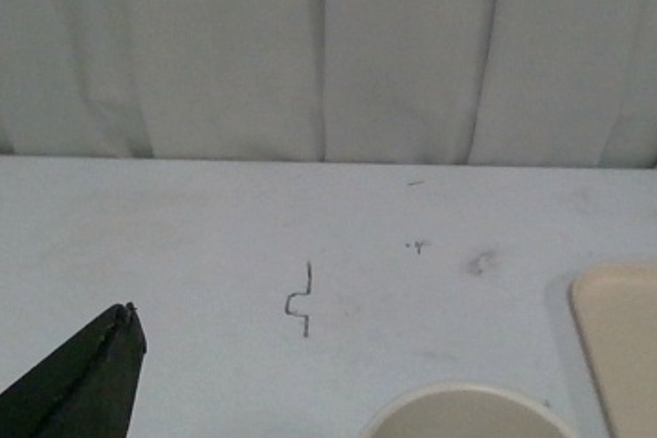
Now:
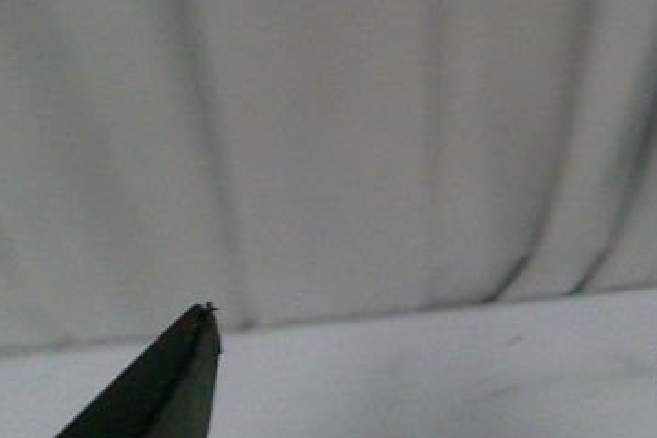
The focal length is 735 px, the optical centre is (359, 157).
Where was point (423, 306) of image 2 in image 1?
[600, 159]
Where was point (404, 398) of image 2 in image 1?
[591, 210]
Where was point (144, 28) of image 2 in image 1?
out of view
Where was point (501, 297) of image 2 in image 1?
out of view
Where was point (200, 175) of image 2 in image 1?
out of view
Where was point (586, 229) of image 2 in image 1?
out of view
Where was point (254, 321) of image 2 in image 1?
[474, 149]
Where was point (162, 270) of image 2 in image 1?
[428, 83]
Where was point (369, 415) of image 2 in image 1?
[565, 216]
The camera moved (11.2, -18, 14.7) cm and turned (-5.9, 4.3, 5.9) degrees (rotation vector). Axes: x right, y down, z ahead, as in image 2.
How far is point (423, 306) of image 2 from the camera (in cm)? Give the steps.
In image 1: (600, 159)
Lens distortion: small
Without the rotation = (600, 159) rotated by (5.9, -4.3, -5.9) degrees = (537, 62)
Shift in y = 62 − 306 = -244 px
Pixels from centre = 62 − 157 = -95 px
Depth = (focal length × move down − pixels from centre × move ahead) / shift = (735 × (-18) − (-95) × 14.7) / (-244) = (-13230 − (-1396.5)) / (-244) = -11833.5 / (-244) = 48.5 cm
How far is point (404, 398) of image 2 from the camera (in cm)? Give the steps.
In image 1: (591, 210)
Lens distortion: small
Without the rotation = (591, 210) rotated by (5.9, -4.3, -5.9) degrees = (532, 113)
Shift in y = 113 − 398 = -285 px
Pixels from centre = 113 − 157 = -44 px
Depth = (focal length × move down − pixels from centre × move ahead) / shift = (735 × (-18) − (-44) × 14.7) / (-285) = (-13230 − (-646.8)) / (-285) = -12583.2 / (-285) = 44.2 cm
